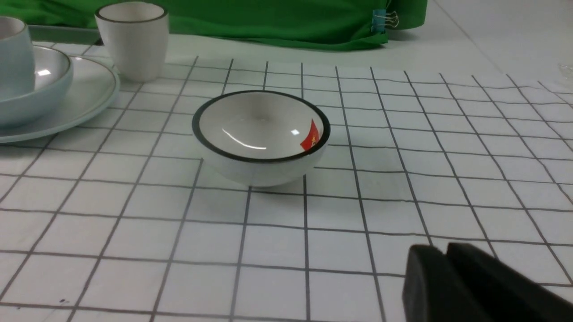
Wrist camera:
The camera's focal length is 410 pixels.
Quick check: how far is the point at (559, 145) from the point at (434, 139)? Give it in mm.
140 millimeters
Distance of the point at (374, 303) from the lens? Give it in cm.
27.0 centimeters
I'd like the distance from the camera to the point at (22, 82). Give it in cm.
37.1 centimeters
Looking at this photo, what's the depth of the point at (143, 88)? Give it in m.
0.476 meters
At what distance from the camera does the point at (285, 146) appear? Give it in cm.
37.9 centimeters
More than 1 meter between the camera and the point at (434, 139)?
No
